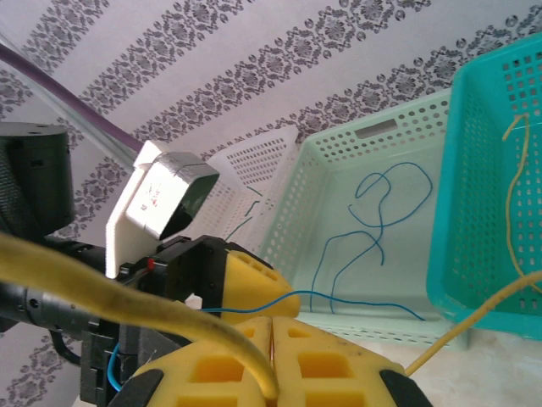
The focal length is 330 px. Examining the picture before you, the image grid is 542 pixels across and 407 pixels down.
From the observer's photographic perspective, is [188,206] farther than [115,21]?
No

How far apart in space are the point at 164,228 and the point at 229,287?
0.271ft

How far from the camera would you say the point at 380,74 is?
53.9 cm

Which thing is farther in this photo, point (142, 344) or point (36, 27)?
point (36, 27)

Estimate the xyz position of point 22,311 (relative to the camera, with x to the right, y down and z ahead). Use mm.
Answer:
(-145, 61, 192)

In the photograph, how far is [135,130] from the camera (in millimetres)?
823

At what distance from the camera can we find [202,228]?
701mm

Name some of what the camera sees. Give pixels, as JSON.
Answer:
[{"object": "thin blue strand", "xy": [356, 303]}, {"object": "yellow cable", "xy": [212, 326]}]

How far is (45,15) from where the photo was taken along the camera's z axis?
2.097ft

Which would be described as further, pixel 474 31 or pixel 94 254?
pixel 474 31

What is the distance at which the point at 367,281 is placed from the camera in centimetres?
42.6

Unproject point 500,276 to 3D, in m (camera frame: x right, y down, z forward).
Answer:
(0.229, 0.070, 0.330)

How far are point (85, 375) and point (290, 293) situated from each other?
128 mm

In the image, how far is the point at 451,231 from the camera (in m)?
0.290

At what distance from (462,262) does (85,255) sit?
0.295m

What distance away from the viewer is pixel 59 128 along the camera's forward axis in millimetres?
208

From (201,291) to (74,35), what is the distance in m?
0.670

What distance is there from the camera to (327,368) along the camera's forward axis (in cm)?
7.2
